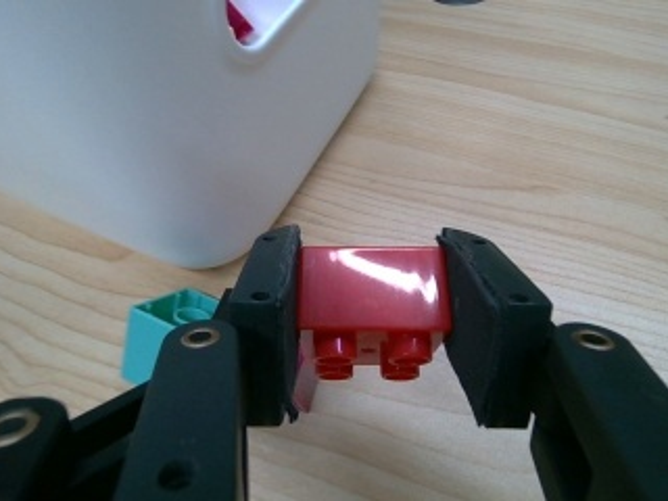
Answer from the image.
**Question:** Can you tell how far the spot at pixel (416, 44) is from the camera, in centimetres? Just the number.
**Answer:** 26.7

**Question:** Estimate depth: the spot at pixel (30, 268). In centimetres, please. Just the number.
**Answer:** 21.2

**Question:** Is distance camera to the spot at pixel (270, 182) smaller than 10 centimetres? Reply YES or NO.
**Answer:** NO.

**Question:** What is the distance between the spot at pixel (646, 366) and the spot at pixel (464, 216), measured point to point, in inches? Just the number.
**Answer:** 5.5

